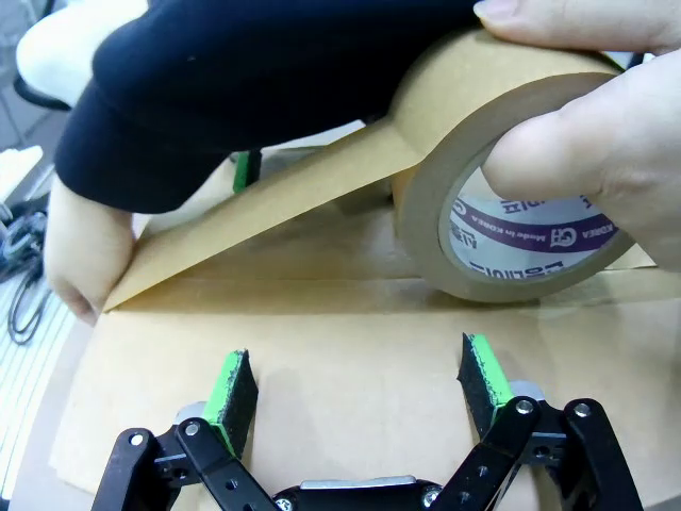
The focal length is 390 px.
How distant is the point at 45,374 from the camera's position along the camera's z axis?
0.43 metres

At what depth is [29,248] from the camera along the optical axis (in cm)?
57.3

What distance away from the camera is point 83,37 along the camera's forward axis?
0.38 m

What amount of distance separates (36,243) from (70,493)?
1.895ft

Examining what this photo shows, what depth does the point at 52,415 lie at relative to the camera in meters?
0.25

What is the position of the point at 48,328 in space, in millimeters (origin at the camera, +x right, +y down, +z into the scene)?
(-459, 101, 480)

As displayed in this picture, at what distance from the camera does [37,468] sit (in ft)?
0.72

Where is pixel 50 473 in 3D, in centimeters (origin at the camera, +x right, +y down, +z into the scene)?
(-23.7, 17.1, 21.7)

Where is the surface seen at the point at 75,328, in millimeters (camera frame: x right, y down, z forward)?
(-260, 63, 313)

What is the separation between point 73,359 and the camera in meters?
0.29

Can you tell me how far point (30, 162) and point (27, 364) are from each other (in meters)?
0.53

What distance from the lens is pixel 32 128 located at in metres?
2.84

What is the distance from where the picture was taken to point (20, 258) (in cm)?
56.4

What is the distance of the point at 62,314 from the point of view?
496mm
